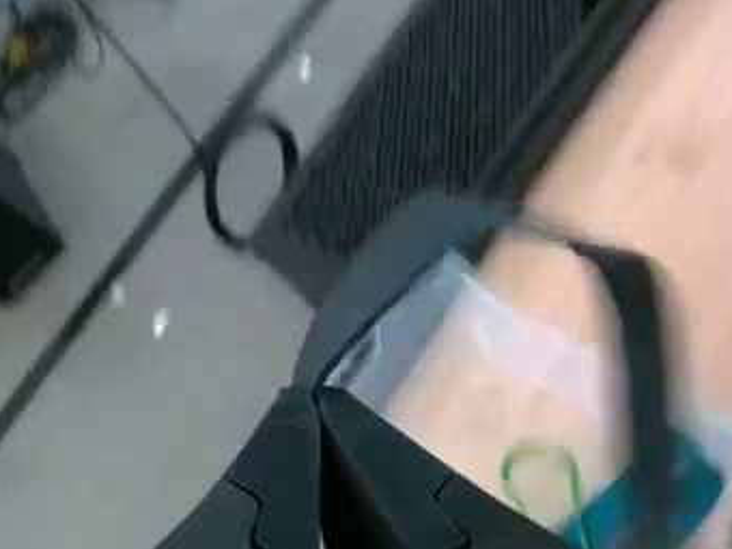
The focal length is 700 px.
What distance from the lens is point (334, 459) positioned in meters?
0.08

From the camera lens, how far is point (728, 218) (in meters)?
0.35

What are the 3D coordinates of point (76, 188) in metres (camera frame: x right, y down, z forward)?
(-0.792, -0.238, 1.813)

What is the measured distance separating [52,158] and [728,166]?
191.4cm

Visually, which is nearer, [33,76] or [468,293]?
[468,293]

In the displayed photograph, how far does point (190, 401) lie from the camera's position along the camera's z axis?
1.38 metres

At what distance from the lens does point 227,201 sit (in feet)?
5.25

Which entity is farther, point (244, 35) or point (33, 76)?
point (33, 76)

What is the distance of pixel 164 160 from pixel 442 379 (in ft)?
5.03

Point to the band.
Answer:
(636, 360)

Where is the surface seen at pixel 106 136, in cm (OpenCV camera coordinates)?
(-72.6, -38.8, 186.9)

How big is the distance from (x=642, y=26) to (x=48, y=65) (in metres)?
2.19

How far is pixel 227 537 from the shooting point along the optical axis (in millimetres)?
60

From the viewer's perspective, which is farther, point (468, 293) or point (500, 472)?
point (468, 293)

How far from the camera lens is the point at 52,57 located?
217.6 centimetres

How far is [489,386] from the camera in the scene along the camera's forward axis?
347 millimetres

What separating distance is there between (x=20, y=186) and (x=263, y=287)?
2.710 feet

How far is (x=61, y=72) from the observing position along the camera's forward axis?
210.1 cm
